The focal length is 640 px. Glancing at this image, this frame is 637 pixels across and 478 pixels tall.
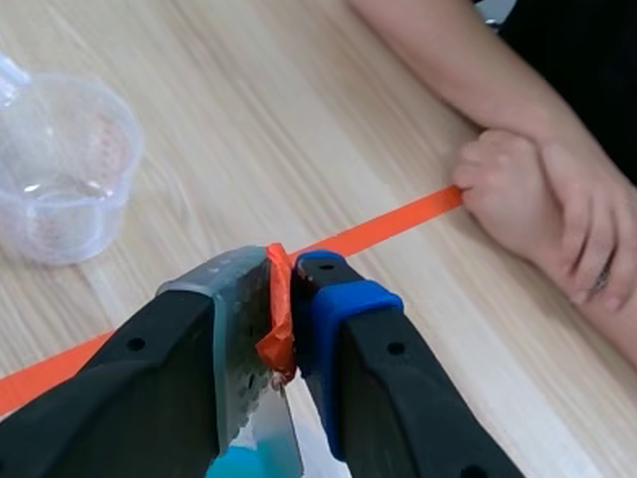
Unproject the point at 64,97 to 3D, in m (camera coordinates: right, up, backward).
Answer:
(-0.151, 0.084, -0.388)

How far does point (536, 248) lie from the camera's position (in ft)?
1.668

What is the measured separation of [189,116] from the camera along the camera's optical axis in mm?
509

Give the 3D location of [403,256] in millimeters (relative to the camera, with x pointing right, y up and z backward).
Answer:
(66, -14, -496)

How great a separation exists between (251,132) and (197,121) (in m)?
0.043

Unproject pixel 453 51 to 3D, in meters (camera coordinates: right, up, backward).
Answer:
(0.119, 0.164, -0.560)

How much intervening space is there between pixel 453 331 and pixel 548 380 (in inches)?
3.24

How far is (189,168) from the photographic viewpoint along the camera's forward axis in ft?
1.579

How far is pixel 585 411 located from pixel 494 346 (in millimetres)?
85

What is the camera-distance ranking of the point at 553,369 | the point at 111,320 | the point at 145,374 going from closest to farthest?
the point at 145,374, the point at 111,320, the point at 553,369

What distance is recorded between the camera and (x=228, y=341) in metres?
0.106

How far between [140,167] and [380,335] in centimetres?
40.6

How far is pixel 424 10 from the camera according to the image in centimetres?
56.8

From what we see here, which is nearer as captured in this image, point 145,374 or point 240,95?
point 145,374

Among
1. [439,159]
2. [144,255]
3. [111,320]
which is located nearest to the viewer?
[111,320]

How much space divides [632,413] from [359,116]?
0.331m

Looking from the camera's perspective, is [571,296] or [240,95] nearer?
[571,296]

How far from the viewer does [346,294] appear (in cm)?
10.5

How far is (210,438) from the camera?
107mm

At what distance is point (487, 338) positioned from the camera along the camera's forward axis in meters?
0.478

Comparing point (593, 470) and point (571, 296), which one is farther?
point (571, 296)

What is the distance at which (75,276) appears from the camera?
41.0cm

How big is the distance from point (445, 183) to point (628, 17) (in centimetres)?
20.0
